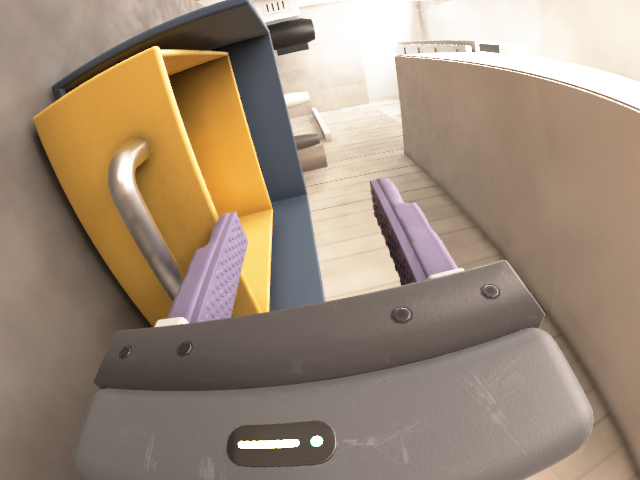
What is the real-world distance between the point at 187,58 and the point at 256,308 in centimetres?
16.5

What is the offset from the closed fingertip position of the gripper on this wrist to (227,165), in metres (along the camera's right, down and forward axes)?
(-0.092, -0.066, 0.153)

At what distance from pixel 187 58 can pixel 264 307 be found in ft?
0.600

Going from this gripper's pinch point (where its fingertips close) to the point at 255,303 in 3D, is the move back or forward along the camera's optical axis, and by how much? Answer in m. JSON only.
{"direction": "forward", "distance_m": 0.029}

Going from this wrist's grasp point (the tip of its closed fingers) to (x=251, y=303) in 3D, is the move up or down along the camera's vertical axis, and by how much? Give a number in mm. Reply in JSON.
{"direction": "down", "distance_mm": 54}

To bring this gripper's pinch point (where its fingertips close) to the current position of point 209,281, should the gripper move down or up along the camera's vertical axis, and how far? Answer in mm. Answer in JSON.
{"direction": "down", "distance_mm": 30}

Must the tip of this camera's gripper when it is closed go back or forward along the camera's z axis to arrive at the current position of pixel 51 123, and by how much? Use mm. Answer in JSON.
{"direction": "back", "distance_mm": 53}

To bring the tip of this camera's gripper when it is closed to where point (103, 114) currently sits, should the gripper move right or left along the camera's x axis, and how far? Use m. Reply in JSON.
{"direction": "left", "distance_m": 0.092}

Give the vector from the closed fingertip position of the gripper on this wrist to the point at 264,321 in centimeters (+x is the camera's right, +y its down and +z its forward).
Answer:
(-0.5, 3.3, -8.6)

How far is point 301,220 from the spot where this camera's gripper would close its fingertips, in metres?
0.188

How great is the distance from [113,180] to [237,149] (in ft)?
0.705

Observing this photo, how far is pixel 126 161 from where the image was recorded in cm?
9.8

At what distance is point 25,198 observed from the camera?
9.6cm

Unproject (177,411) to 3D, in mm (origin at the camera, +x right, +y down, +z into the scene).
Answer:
(-29, 34, 48)

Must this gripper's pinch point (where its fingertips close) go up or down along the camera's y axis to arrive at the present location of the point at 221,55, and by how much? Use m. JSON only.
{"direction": "up", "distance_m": 0.149}

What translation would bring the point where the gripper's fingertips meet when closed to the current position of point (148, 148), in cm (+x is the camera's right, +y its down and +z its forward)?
(-7.0, -2.7, -3.7)

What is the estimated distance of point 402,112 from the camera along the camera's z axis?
4.447 ft

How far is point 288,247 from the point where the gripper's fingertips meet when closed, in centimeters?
15.3

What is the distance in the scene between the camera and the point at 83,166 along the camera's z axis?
11.5 cm

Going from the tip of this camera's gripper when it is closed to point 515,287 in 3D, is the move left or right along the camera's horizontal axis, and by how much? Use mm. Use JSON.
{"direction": "right", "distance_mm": 51}
